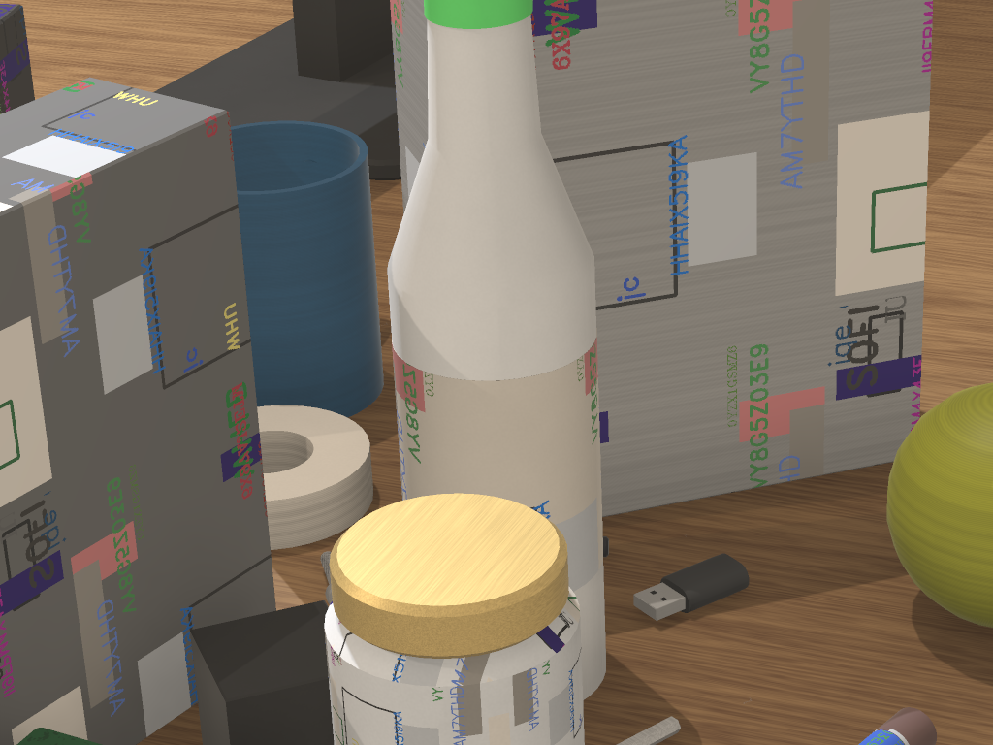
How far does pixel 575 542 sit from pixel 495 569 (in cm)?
13.2

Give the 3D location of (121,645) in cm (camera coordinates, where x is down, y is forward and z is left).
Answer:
(8.0, 76.6, 11.0)

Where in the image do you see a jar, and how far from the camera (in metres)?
(454, 627), 0.626 metres

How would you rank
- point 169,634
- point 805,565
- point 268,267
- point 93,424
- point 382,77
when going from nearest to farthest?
point 93,424
point 169,634
point 805,565
point 268,267
point 382,77

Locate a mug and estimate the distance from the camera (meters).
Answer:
[308,265], 0.937 meters

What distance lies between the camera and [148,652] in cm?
77.7

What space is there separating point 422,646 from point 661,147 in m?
0.264

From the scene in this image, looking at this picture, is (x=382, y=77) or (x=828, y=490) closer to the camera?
(x=828, y=490)

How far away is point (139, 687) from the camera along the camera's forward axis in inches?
30.60

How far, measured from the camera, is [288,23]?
1356mm

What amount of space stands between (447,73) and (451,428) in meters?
0.103

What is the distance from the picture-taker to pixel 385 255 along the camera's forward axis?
1.105m

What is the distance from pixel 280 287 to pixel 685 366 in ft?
0.511

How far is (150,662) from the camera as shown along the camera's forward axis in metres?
0.779

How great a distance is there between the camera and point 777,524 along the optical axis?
0.886m

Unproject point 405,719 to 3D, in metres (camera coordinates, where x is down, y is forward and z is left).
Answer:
(0.085, 0.637, 0.022)

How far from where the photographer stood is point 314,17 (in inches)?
49.77

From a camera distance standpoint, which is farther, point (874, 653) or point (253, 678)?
point (874, 653)

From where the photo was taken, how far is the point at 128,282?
0.732 m
